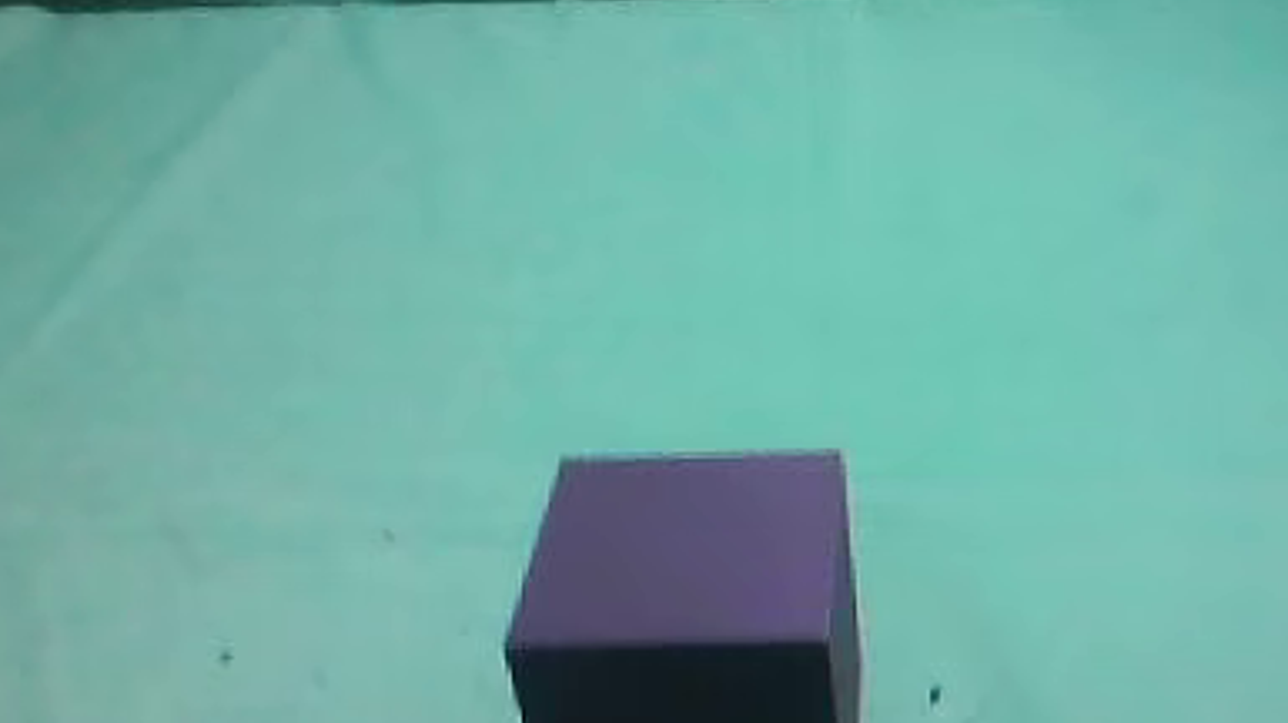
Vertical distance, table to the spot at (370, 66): 0.000 meters.
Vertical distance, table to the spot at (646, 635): 0.055 meters.
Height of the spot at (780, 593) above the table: 0.055 meters.
